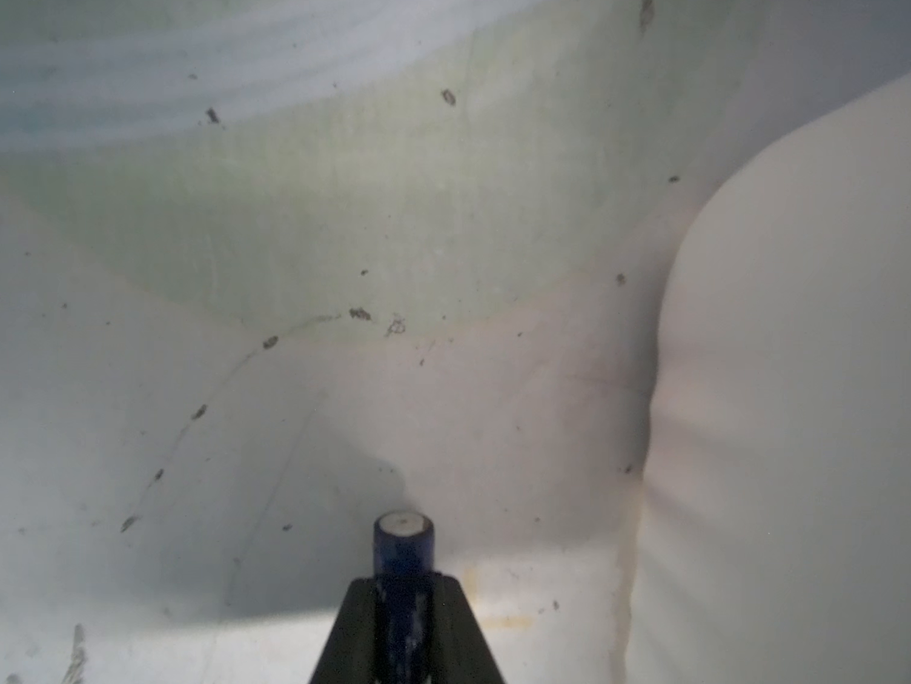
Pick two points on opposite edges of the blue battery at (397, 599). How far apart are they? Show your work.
Physical span ~ 1.1 cm
Edge pixels: (376, 599), (430, 601)
Span in pixels = sqrt((430 - 376)**2 + (601 - 599)**2) = 54 px
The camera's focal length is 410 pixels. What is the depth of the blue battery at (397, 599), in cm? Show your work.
Depth = focal length * physical span / span in pixels = 410 * 1.1 / 54 = 8.4 cm
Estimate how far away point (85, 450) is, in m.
0.092
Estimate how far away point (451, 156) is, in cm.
8.9
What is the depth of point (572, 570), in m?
0.105
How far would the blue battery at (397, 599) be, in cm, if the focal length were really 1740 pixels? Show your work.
Depth = focal length * physical span / span in pixels = 1740 * 1.1 / 54 = 35.4 cm
